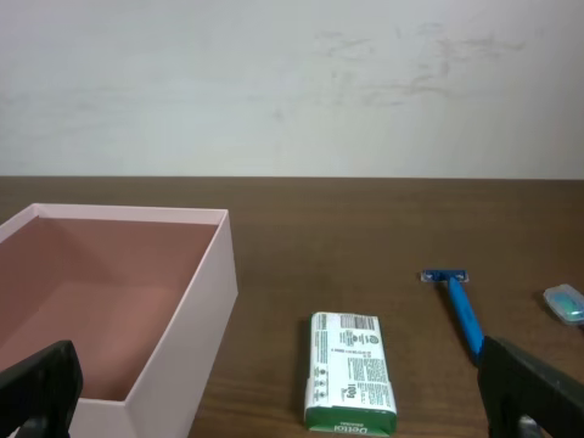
Q: Quick one: depth of the point at column 102, row 282? I need it in inches.
A: The camera sees the point at column 102, row 282 at a depth of 15.6in.
Q: Under 10in from the camera, the point at column 409, row 298?
A: No.
Q: Guess how far the point at column 371, row 260 is from the lens. I need it in inches.
A: The point at column 371, row 260 is at a depth of 16.9in.
Q: Tell me the distance between the camera and the point at column 415, row 100. I need it in inches.
A: The distance between the lens and the point at column 415, row 100 is 22.2in.
